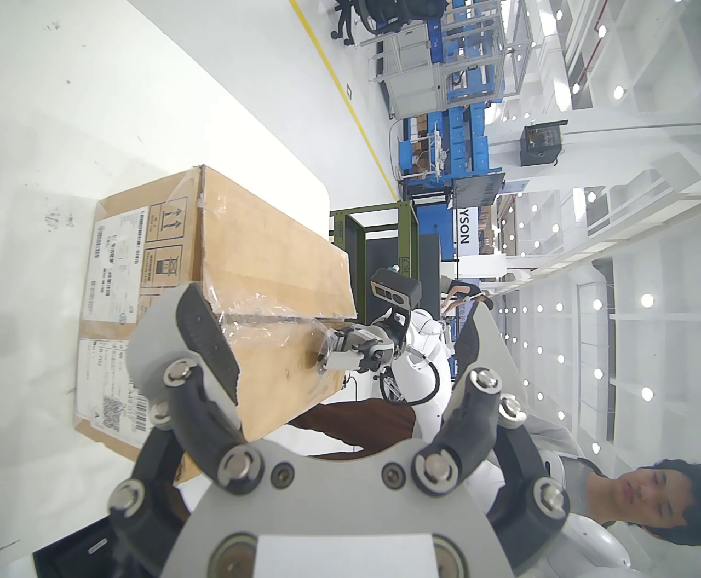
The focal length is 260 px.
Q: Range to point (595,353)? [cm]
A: 433.8 cm.
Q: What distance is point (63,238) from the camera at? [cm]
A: 23.6 cm.
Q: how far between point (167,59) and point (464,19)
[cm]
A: 477.8 cm.
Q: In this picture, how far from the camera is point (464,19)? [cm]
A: 318.3 cm.
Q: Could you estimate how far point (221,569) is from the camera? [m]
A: 0.043 m.
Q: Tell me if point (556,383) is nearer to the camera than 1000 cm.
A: Yes.
